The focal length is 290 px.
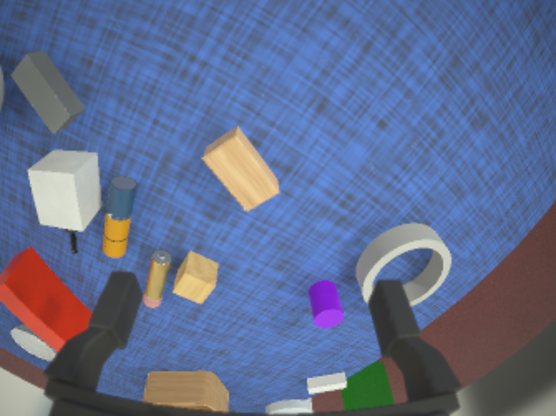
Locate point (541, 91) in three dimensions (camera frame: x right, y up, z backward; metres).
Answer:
(0.248, 0.114, -0.177)

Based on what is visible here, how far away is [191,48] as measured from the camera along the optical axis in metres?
0.158

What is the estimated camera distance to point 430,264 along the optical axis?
269 millimetres

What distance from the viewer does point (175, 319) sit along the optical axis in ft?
0.956

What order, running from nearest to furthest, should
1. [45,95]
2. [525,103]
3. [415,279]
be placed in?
1. [45,95]
2. [525,103]
3. [415,279]

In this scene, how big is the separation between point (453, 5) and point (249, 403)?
60.5 cm

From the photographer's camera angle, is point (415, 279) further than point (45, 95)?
Yes

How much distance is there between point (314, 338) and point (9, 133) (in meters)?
0.390

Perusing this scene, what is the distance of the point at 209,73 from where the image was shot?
168 millimetres

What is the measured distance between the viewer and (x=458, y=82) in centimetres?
17.8

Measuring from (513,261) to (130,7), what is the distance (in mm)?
2411

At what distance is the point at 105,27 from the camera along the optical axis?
0.141 meters

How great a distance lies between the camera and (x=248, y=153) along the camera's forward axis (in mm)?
175

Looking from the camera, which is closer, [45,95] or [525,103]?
[45,95]

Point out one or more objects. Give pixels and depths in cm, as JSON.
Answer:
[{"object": "battery", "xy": [118, 214], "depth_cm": 19.3}, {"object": "cylinder", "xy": [326, 304], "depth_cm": 24.6}, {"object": "block", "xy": [241, 169], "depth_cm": 18.0}]

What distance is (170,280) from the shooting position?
10.21 inches

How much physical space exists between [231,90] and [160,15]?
69 millimetres

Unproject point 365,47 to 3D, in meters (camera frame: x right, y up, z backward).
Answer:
(0.059, 0.106, -0.166)
